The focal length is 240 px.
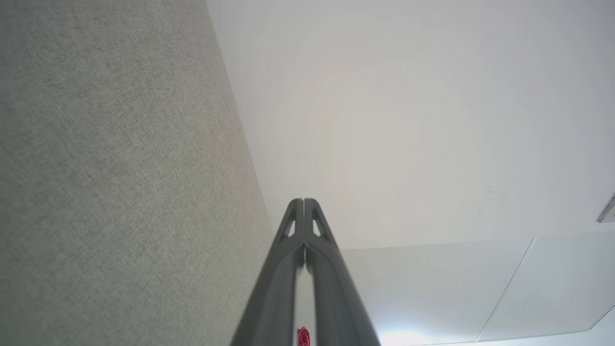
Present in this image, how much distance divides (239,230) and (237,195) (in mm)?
51

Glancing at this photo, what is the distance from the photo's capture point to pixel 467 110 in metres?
0.522

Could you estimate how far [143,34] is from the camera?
0.668ft

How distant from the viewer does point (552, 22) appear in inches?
16.35

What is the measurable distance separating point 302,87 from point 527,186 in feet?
2.072

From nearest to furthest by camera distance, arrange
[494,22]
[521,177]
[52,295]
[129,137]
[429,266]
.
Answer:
[52,295]
[129,137]
[494,22]
[521,177]
[429,266]

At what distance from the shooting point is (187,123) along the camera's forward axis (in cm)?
25.0

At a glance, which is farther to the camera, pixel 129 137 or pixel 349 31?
pixel 349 31

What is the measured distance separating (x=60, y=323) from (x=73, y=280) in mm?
22

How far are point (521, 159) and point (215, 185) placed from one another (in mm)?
696

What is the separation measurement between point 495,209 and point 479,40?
45.2 centimetres

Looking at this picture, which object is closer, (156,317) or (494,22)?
(156,317)

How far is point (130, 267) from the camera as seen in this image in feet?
0.544

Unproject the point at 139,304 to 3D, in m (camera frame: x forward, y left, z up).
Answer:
(0.169, 0.123, -0.101)

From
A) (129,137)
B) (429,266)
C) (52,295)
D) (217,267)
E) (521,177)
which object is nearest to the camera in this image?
(52,295)

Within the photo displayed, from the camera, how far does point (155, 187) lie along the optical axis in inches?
7.69

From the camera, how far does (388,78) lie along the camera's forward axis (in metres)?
0.511

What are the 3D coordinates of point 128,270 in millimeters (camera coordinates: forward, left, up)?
(164, 127, -74)

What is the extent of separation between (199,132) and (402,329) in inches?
45.32

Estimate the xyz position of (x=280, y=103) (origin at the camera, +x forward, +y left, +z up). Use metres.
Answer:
(0.564, 0.062, 0.152)

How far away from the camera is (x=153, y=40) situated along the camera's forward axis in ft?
0.705

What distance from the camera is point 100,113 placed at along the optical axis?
15.5 centimetres

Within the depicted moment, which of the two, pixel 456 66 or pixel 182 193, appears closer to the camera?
pixel 182 193
